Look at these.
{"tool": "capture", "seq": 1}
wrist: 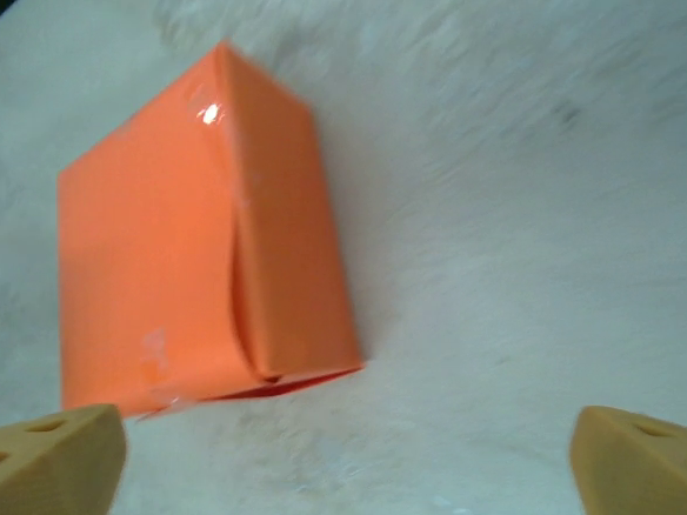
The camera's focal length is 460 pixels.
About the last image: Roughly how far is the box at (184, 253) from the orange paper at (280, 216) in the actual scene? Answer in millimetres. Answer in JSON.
{"estimate_mm": 45}

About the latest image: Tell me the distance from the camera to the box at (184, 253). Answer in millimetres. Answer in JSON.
{"estimate_mm": 200}

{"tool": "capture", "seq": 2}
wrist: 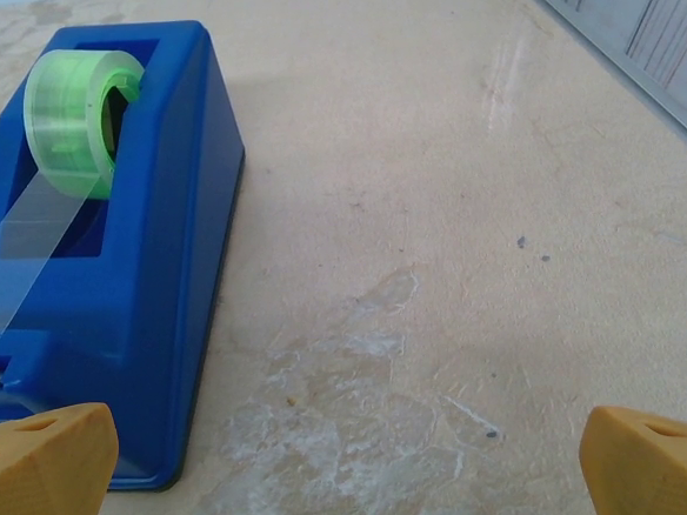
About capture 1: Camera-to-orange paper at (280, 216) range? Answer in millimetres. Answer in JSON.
{"estimate_mm": 208}

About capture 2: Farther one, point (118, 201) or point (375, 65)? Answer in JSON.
{"estimate": "point (375, 65)"}

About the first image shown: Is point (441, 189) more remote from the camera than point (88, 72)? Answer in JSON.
{"estimate": false}

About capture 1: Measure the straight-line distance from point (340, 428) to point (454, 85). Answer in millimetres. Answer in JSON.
{"estimate_mm": 178}

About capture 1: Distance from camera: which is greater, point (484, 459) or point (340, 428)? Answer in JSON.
{"estimate": "point (340, 428)"}

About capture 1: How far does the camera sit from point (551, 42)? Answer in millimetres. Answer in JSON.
{"estimate_mm": 201}

